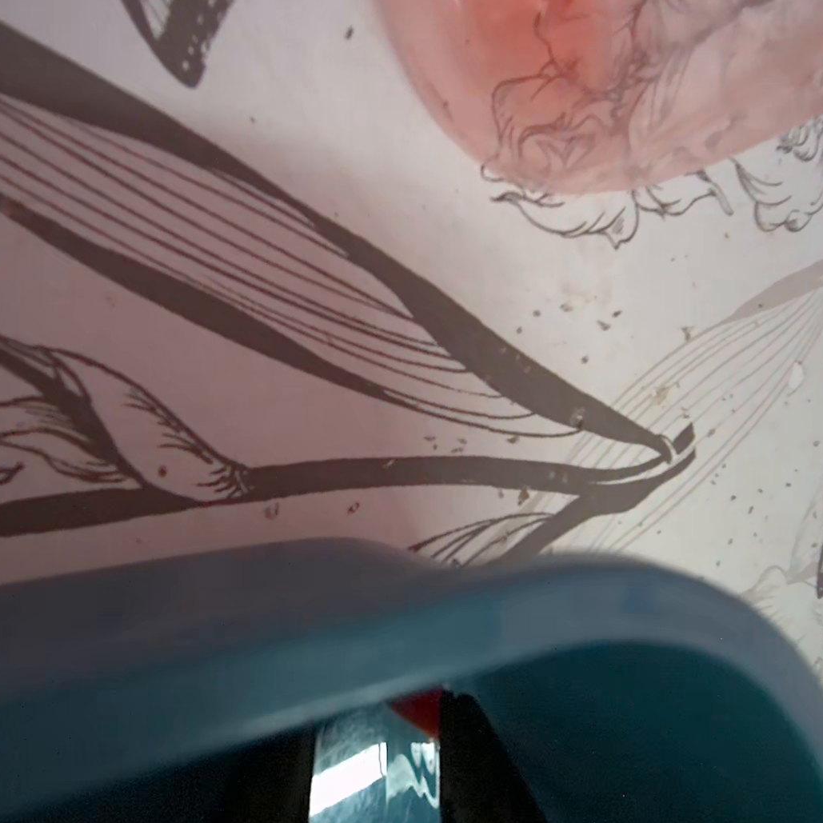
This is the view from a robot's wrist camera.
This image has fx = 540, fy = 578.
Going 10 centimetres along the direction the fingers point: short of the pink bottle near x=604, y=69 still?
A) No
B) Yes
A
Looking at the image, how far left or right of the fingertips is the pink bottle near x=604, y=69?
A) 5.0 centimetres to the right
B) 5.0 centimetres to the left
A
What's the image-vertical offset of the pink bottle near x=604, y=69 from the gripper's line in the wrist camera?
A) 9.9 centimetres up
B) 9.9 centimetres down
A
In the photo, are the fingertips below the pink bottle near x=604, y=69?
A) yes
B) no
A
